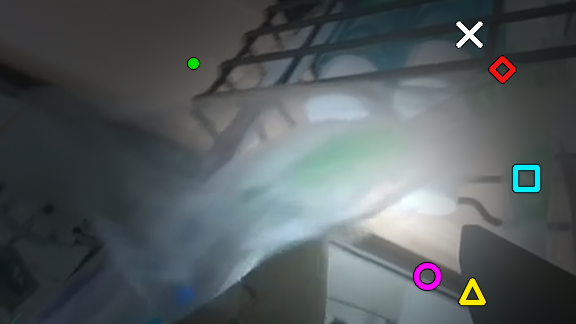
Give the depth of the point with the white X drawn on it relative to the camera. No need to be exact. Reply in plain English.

Looks like 0.13 m.

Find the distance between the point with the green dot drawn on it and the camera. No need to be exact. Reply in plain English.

It's 0.31 m away.

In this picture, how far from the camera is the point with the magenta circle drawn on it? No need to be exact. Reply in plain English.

The depth is 0.37 m.

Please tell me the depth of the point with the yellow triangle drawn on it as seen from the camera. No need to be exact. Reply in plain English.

Around 0.09 m.

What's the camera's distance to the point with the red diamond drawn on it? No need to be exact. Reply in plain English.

The depth is 0.11 m.

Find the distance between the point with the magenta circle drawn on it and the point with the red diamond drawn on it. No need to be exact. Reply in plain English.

Around 0.30 m.

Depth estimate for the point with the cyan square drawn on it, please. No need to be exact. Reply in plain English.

0.12 m from the camera.

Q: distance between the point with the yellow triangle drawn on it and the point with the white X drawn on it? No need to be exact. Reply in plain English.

Estimated: 0.08 m.

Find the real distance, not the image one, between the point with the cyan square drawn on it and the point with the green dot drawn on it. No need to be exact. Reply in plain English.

It comes to 0.25 m.

